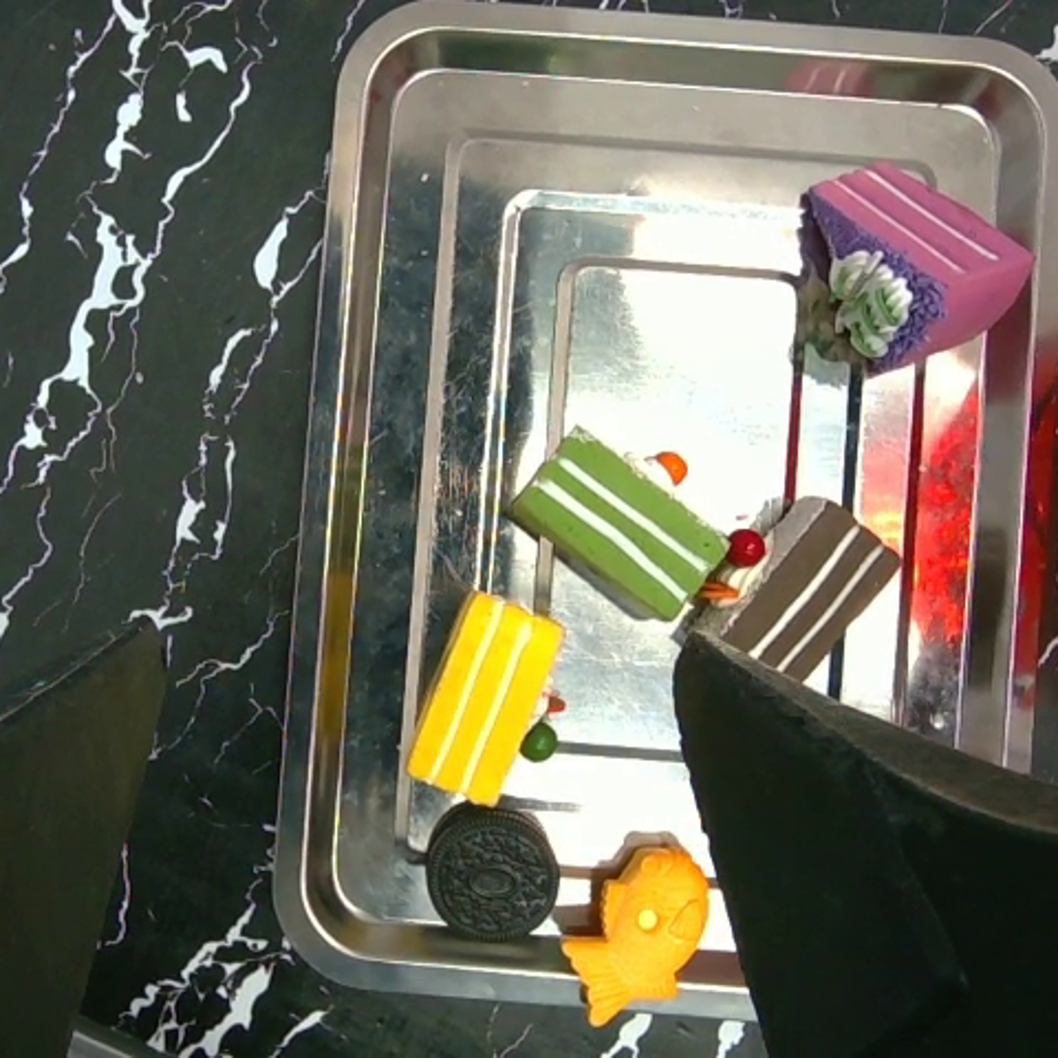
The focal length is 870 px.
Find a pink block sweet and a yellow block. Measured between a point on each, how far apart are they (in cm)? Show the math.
Pink block sweet: at (922, 276), depth ≈ 26.4 cm
Yellow block: at (501, 649), depth ≈ 27.8 cm
Offset in the image plane ≈ 17.4 cm
Depth offset = 27.8 - 26.4 = 1.4 cm
Total distance = √(offset in the image plane² + depth offset²) = √(17.4² + 1.4²) = 17.5 cm
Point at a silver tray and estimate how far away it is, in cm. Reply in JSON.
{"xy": [565, 188], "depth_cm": 31.1}
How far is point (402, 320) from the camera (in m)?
0.31
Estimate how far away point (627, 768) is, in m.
0.31
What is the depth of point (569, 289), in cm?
31.0
